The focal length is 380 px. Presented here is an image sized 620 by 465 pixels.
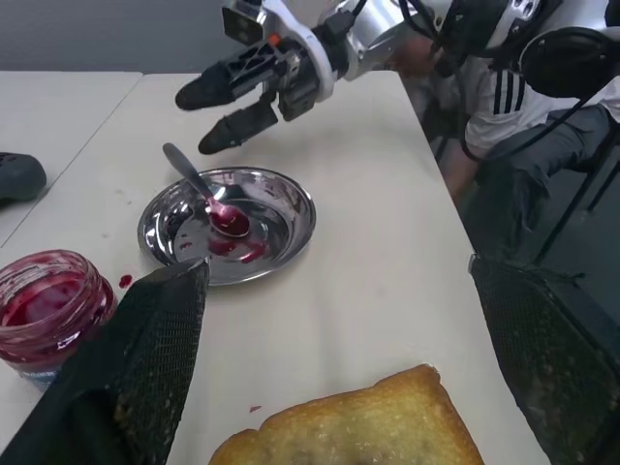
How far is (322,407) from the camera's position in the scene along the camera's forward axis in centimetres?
20.5

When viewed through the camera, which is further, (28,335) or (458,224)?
(458,224)

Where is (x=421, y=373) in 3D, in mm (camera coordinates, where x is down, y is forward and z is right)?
(77, 218, 63)

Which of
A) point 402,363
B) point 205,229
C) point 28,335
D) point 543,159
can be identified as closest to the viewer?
point 28,335

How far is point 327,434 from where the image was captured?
0.641ft

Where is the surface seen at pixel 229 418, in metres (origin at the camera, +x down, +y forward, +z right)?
(0.103, 0.218, -0.046)

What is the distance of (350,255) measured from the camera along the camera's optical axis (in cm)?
31.0

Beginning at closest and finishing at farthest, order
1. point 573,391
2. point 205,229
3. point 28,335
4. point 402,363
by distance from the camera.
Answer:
1. point 573,391
2. point 28,335
3. point 402,363
4. point 205,229

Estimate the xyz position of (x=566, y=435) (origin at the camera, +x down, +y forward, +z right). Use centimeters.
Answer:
(3.4, 6.6, 4.4)

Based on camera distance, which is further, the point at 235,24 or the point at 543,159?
the point at 543,159

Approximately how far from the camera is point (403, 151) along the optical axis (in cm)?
42.2

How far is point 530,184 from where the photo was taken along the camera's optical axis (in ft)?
3.025

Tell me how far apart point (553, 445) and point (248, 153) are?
1.265ft

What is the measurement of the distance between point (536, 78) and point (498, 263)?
0.268 meters

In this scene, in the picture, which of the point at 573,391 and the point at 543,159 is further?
the point at 543,159

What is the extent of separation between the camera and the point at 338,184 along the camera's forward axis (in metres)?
0.378

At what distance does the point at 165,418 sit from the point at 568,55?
33.4 cm

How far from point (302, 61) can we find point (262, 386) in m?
0.249

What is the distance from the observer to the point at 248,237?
1.060 feet

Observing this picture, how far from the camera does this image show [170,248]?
0.306m

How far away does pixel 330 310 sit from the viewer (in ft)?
0.894

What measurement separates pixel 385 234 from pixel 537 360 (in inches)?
10.06

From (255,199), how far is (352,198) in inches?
3.54
